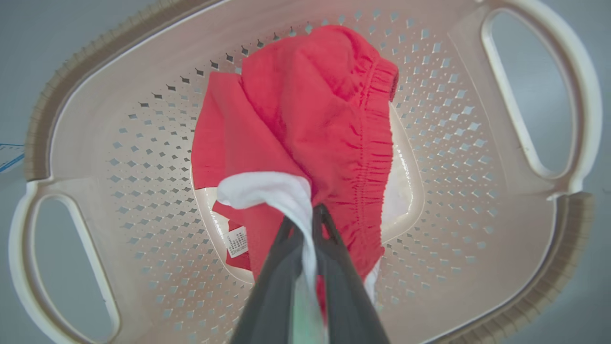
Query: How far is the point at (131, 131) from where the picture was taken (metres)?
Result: 0.181
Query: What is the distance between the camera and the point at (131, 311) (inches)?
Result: 7.0
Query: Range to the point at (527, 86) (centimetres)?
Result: 27.2
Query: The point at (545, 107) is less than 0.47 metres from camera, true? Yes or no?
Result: yes
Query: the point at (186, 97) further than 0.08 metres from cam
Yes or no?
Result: yes
